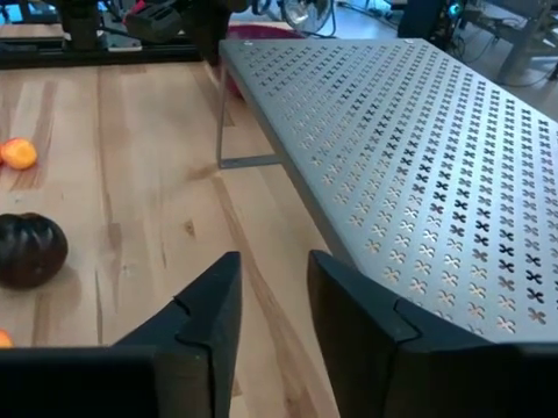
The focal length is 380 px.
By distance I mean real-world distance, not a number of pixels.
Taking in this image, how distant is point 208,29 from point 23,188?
0.260m

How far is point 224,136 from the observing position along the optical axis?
1.545 feet

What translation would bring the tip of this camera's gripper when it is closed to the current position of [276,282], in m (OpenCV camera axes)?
(-0.004, 0.044, 0.211)

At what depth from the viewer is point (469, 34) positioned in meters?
3.356

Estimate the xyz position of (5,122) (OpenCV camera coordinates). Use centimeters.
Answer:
(-33.4, -10.6, 42.7)

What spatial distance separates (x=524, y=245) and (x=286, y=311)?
17.0 centimetres

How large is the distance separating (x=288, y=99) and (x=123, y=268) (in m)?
0.191

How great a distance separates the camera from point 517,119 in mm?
297

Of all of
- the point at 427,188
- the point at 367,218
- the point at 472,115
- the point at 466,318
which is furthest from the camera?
the point at 472,115

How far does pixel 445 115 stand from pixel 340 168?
0.397 ft

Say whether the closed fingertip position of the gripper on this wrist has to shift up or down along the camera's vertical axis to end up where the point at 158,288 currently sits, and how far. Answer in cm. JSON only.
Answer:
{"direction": "down", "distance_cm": 4.6}

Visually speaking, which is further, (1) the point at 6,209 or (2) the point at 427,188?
(1) the point at 6,209

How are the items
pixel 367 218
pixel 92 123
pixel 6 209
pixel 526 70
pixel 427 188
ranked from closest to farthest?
pixel 367 218, pixel 427 188, pixel 6 209, pixel 92 123, pixel 526 70

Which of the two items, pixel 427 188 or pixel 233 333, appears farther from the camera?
pixel 427 188

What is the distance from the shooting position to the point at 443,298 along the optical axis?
0.525 ft

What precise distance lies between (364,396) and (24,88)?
59.6 centimetres

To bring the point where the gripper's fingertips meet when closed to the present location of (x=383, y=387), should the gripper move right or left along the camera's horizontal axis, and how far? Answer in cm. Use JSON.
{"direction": "right", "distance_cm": 1.7}

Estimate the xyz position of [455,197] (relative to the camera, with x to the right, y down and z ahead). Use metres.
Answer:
(0.096, -0.006, 0.214)

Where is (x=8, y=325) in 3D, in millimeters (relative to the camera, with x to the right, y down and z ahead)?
(-195, 85, 253)

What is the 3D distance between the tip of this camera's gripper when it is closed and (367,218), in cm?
9.2

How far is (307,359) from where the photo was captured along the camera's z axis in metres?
0.276

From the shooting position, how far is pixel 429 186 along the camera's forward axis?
8.61 inches

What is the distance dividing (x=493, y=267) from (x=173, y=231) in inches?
10.06

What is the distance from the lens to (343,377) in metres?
0.082

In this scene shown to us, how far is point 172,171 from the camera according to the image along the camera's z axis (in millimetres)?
406

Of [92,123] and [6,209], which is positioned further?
[92,123]

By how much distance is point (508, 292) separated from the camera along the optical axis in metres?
0.168
